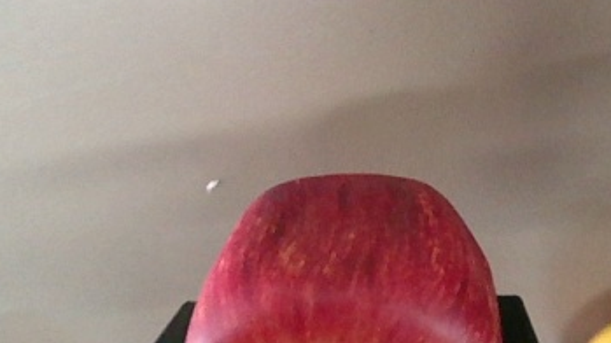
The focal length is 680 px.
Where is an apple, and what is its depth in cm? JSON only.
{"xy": [345, 340], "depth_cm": 11.4}
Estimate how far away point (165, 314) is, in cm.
25.9
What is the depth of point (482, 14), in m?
0.20
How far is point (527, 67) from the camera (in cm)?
20.8
